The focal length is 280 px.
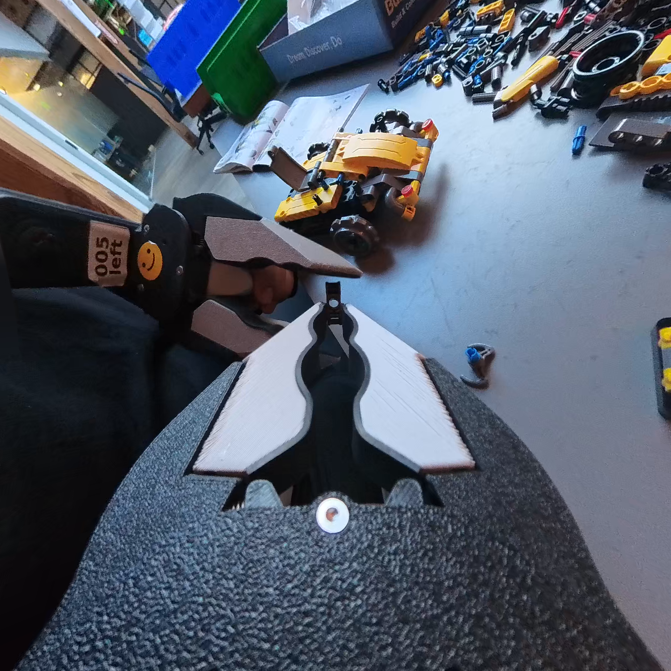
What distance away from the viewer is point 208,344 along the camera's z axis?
7.10 inches

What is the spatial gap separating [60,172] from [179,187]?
3.860 metres

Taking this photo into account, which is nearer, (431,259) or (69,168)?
(431,259)

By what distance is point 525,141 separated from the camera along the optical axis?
0.638 ft

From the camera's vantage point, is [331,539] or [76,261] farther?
[76,261]

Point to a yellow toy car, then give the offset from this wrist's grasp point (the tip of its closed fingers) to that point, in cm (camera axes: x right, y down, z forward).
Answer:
[359, 181], offset (1.9, -10.4, 6.3)

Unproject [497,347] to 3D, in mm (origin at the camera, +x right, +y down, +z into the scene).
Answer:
(87, 6, 152)

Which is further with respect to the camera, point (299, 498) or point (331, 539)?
point (299, 498)

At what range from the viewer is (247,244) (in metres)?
0.161

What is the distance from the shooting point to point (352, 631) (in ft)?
0.129

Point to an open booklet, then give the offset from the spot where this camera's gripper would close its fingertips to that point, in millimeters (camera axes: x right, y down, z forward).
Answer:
(301,127), offset (-50, -294, 264)

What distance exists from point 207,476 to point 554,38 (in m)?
0.361

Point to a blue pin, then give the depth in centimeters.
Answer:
[472, 354], 13.9 centimeters

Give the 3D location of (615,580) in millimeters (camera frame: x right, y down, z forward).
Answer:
(99, 86, 99)

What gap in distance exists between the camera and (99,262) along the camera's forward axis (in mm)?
173

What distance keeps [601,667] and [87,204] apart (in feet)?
3.780

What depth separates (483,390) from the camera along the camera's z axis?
0.147m

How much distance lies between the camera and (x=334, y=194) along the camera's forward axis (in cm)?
23.0

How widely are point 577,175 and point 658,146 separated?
32 millimetres

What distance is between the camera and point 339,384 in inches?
8.44
